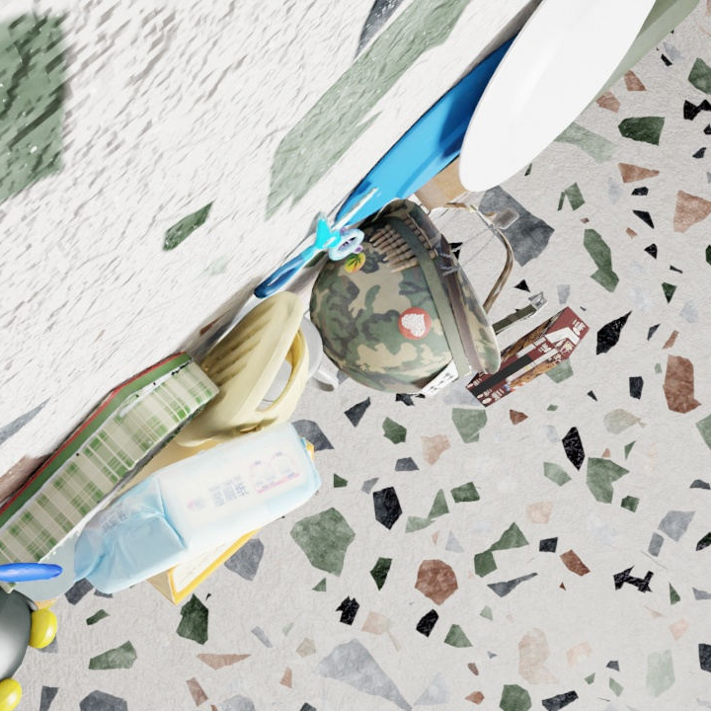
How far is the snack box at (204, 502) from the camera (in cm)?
88.7
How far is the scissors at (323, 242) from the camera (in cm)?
70.6
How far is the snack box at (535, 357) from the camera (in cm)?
93.7
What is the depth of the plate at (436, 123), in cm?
73.9
